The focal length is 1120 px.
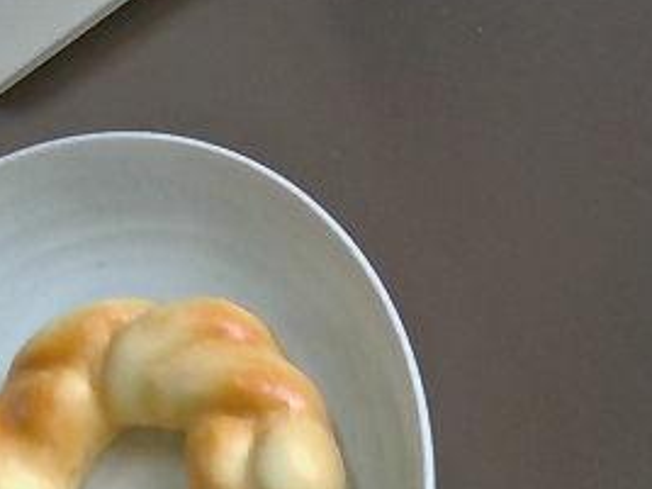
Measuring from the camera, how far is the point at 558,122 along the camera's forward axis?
1.132 ft

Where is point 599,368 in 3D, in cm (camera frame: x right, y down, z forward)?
(8.2, 3.7, 33.2)

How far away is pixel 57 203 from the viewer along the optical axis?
0.357 m

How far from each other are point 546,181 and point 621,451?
8.5cm

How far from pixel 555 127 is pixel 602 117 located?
1.4 centimetres

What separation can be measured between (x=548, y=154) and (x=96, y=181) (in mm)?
139

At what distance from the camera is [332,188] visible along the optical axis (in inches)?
15.04

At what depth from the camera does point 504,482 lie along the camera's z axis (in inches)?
13.52

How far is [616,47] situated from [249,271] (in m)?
0.128

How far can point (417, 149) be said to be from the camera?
36.8 centimetres

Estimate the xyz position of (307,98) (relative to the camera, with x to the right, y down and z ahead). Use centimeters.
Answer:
(-0.6, -4.9, 39.0)

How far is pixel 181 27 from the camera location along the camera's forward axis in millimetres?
419

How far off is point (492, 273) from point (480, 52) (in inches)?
2.75

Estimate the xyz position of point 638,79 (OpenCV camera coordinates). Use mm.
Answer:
(92, -48, 334)

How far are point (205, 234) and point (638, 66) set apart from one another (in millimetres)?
138

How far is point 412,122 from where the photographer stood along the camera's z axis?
370 mm

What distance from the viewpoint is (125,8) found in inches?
17.05

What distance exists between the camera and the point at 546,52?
34.9 cm
